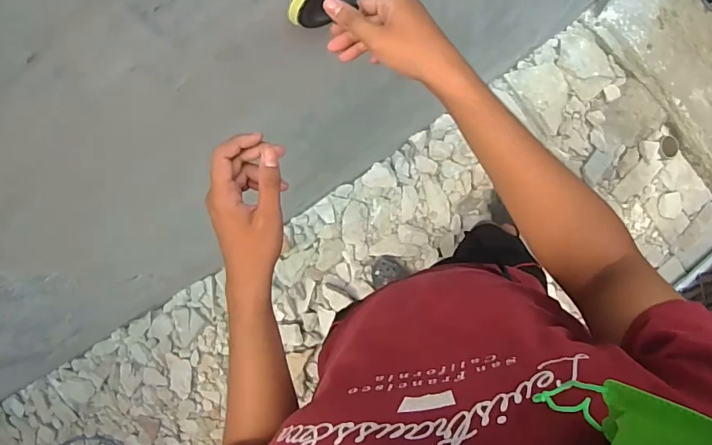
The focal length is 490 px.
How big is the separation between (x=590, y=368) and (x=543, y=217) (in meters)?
0.178

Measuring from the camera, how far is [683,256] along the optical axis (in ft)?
5.030

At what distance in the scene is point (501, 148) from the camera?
41.9 centimetres

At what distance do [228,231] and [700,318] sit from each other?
1.336 feet

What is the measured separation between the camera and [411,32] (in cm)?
40.9

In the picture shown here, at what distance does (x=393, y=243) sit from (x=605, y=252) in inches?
46.92

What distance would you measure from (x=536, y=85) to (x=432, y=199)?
55.1cm

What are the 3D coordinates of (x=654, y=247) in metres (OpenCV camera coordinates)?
(1.107, 0.144, 1.565)

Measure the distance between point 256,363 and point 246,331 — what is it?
0.122 ft

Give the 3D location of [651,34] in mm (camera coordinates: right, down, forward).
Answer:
(1138, -658, 1487)

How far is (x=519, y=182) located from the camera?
423 millimetres

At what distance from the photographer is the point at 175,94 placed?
442mm

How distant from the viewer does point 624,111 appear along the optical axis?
5.003ft

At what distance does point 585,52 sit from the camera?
1545 millimetres

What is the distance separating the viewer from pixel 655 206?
1548 millimetres

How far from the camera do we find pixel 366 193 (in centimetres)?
156.6

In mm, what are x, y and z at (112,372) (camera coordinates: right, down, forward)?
(-850, 576, 1520)
